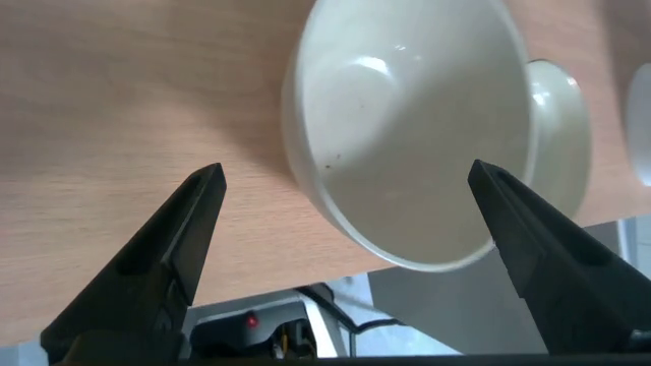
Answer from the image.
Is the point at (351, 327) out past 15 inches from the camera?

yes

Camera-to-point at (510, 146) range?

Maybe 7.1 inches.

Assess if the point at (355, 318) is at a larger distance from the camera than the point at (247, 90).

yes

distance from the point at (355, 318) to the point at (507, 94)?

Approximately 40.2 inches.

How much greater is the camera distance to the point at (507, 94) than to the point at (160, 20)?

The point at (507, 94) sits 1.1 inches further back.

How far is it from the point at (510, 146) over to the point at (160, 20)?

It's about 7.3 inches.

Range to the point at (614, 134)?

15.1 inches or so.

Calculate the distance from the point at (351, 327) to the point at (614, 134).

That's roughly 30.2 inches.

